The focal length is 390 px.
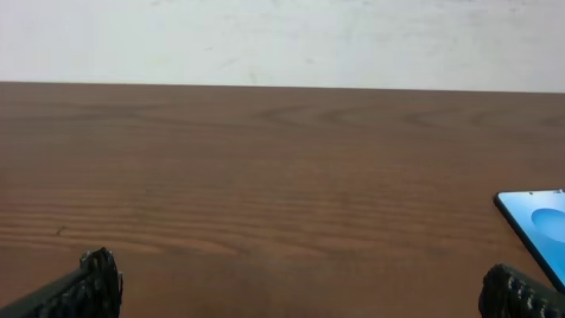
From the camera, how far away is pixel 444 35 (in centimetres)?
56.0

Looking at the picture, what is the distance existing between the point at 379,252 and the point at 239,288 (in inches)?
4.68

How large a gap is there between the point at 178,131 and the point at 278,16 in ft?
0.73

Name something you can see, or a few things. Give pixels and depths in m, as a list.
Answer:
- pale wall (298, 8): 0.551 m

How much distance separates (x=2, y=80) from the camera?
2.072 ft

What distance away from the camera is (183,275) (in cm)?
30.5

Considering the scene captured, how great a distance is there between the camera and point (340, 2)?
1.784ft

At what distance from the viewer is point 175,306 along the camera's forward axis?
11.11 inches

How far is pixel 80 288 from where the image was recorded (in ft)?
0.29

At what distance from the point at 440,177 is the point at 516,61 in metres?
0.30

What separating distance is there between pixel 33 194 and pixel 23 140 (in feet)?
0.41

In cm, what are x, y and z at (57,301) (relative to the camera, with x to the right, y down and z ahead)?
(-4.5, 2.9, 7.9)

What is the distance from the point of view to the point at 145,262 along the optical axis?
316 mm

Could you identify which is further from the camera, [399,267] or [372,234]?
[372,234]

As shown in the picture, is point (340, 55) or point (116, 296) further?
point (340, 55)

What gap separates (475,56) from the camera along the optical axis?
57.4 centimetres

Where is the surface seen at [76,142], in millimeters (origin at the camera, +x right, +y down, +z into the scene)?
(-248, -20, 475)

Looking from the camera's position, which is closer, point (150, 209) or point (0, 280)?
point (0, 280)
